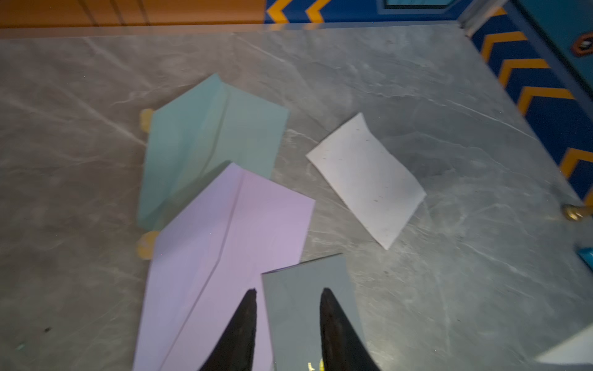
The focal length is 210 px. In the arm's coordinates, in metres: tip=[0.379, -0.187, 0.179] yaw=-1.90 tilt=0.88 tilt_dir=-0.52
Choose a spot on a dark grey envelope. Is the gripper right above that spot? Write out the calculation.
Dark grey envelope: at (293, 285)
Where the gripper would land: (257, 284)
Offset right in the picture ≈ 0.042 m
Offset up in the picture ≈ -0.002 m
Picture right, in the arm's axes = (cos(yaw), sin(yaw)) = (cos(-1.90), sin(-1.90)) = (-0.323, -0.946)
Picture up, in the arm's axes = (-sin(yaw), cos(yaw)) = (0.946, -0.323)
Move = offset right × picture right + offset up × picture up = 0.042 × (-0.323, -0.946) + (-0.002) × (0.946, -0.323) = (-0.015, -0.039) m
New position = tip + move = (0.379, -0.187) + (-0.015, -0.039) = (0.364, -0.226) m
Length of the move = √((-0.015)² + (-0.039)²) = 0.042 m
Lined up (within 0.02 m)? 0.042 ≥ 0.02, so no
